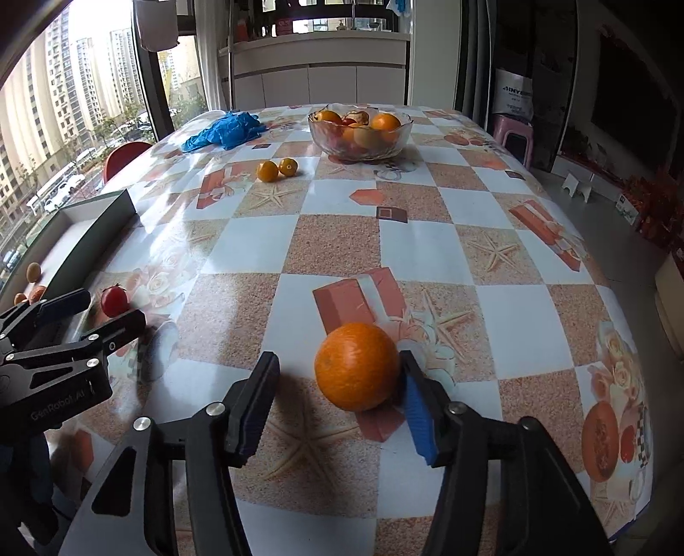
**Question:** What's the length of the vector from the spot at pixel [263, 74] to the spot at pixel [239, 205] (millimeters)?
**Answer:** 1556

**Question:** Would you say the spot at pixel [263, 74] is behind the spot at pixel [220, 182], depth-wise, from the camera's view? Write 1 for yes and 0 for no.
**Answer:** 1

**Question:** Give the depth of the spot at pixel [313, 226] relative to the camera. Give it in millimeters.
**Answer:** 195

**Question:** I want to know how far the spot at pixel [313, 226] is from the spot at pixel [220, 182]. Give it in millimeters.
**Answer:** 150

**Question:** What's the length of the vector from the spot at pixel [269, 300] to the spot at pixel [485, 252] (millimeters)?
**Answer:** 156

**Question:** the depth at the spot at pixel [239, 205] (millimeters)?
**Answer:** 223

